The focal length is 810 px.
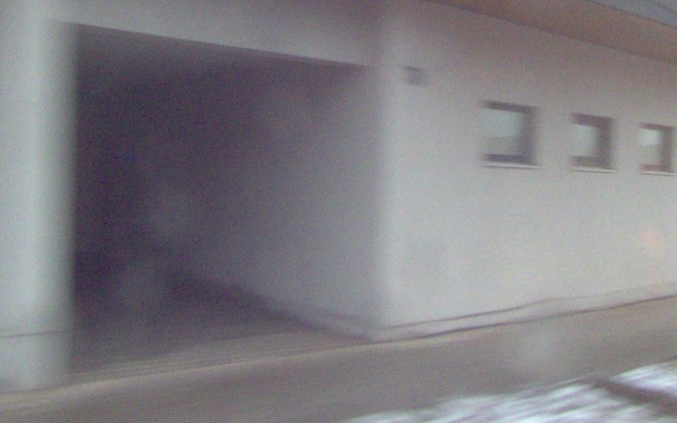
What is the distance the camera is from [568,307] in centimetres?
937

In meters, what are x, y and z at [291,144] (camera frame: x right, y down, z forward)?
(-0.50, -0.68, 8.58)

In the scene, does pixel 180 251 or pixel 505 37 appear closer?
pixel 505 37

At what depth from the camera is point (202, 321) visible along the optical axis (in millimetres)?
7788

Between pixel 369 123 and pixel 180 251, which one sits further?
pixel 180 251

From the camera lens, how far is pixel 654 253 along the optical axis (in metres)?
10.9

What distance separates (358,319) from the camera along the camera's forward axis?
7.54m

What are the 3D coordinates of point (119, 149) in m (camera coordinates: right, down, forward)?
(-3.42, -0.93, 12.51)

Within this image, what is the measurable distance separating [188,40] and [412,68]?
7.04ft

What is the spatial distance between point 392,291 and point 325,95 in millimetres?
2043

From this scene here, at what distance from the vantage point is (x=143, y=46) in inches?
325

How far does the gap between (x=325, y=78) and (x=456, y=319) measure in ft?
8.55

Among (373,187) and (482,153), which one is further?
(482,153)

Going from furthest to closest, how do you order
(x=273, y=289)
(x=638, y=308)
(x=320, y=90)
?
(x=638, y=308)
(x=273, y=289)
(x=320, y=90)

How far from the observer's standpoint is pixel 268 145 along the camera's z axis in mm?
8983

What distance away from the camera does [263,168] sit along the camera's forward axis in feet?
29.8

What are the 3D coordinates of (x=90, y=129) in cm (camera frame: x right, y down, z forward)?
(-408, -131, 1314)

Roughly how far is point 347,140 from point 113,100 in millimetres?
6248

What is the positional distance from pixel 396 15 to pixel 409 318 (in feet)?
8.73

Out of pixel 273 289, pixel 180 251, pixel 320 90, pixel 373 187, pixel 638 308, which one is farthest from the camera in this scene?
pixel 180 251

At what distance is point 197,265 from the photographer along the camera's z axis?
33.9 ft

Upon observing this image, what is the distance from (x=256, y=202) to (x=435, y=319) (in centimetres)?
260

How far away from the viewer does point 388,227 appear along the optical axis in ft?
24.1
